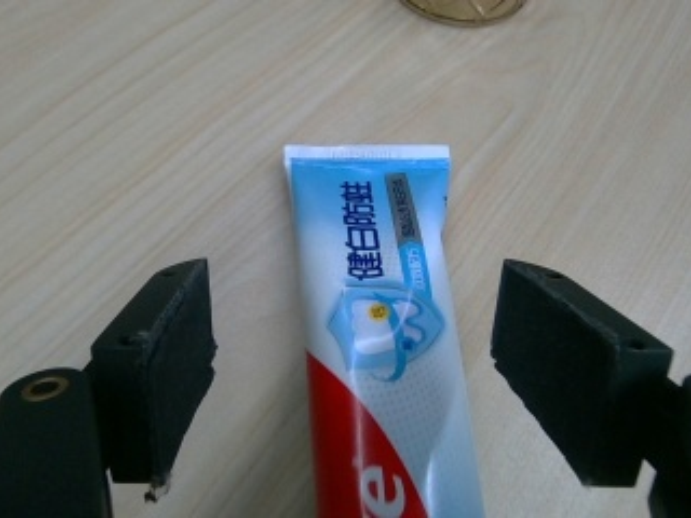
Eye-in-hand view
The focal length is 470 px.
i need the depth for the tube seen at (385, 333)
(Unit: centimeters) 12.4 centimeters
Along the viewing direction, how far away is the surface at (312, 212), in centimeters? 14.8 centimeters
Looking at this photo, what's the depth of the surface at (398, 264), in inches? 5.4 inches
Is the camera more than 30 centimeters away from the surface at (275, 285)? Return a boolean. false
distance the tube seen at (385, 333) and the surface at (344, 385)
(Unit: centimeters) 1.7 centimeters
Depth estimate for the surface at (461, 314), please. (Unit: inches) 6.2 inches
